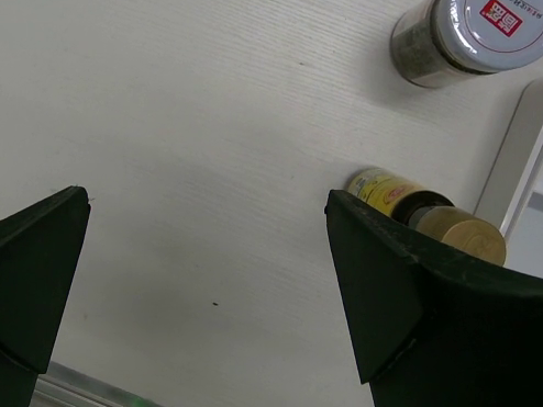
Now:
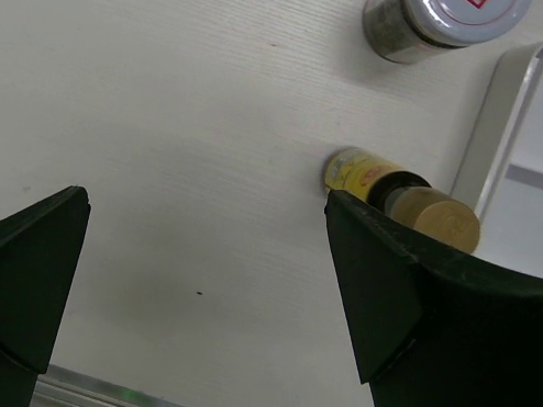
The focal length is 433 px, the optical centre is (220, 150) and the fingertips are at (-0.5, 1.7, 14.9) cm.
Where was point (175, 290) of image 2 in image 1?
[188, 300]
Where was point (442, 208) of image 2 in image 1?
[468, 227]
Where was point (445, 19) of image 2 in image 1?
[475, 45]
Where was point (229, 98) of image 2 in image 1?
[254, 113]
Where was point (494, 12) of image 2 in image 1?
[523, 41]
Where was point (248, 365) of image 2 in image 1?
[258, 380]
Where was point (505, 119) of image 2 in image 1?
[529, 146]
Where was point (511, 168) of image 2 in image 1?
[535, 196]
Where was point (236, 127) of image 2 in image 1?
[260, 143]
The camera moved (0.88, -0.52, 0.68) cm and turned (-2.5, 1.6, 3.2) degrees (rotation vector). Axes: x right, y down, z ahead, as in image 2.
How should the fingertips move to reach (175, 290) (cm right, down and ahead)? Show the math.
In image 1: (188, 300)
Lens distortion: small
Without the rotation = (188, 300) rotated by (2.5, -1.6, -3.2) degrees = (184, 281)
Shift in x = 184 - 175 = 9 px, too small to triangulate
Estimated depth: about 33.6 cm
Right of the camera = (x - centre x) * depth / focal length = (175 - 220) * 33.6 / 433 = -3.5 cm
Down from the camera = (y - centre y) * depth / focal length = (290 - 150) * 33.6 / 433 = 10.9 cm
Offset = (right, down, depth) - fingertips = (-3.5, 10.9, 33.6) - (-0.5, 1.7, 14.9) = (-3.0, 9.2, 18.7) cm
Between the fingers? no
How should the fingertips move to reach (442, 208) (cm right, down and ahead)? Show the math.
In image 1: (468, 227)
Lens distortion: small
Without the rotation = (468, 227) rotated by (2.5, -1.6, -3.2) degrees = (454, 193)
Shift in y = 193 - 208 = -15 px
Pixels from centre = 193 - 150 = 43 px
Depth = (focal length * move down - pixels from centre * move ahead) / shift = (433 * (-0.52) - 43 * 0.68) / (-15) = (-225.16 - 29.24) / (-15) = -254.4 / (-15) = 17.0 cm
Right of the camera = (x - centre x) * depth / focal length = (442 - 220) * 17.0 / 433 = 8.7 cm
Down from the camera = (y - centre y) * depth / focal length = (208 - 150) * 17.0 / 433 = 2.3 cm
Offset = (right, down, depth) - fingertips = (8.7, 2.3, 17.0) - (-0.5, 1.7, 14.9) = (9.2, 0.6, 2.1) cm
Between the fingers? no
